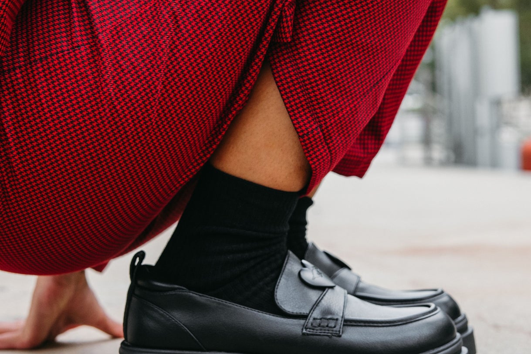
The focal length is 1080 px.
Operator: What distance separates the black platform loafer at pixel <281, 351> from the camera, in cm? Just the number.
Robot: 85.7
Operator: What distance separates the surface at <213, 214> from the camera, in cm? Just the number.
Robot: 86.5
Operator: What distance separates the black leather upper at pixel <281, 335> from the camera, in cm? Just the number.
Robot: 85.6
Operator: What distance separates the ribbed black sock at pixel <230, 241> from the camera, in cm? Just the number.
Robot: 86.8
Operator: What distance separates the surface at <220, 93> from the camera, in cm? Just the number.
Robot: 81.6
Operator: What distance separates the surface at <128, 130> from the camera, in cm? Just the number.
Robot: 80.0
